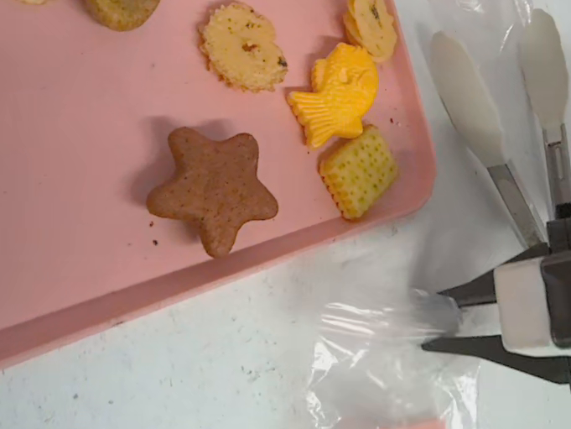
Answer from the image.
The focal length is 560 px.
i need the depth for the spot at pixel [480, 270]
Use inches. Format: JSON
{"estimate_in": 14.8}
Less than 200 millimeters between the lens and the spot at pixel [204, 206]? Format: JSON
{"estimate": false}
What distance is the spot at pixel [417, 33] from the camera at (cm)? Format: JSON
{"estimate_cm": 37.7}
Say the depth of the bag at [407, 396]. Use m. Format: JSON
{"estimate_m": 0.313}
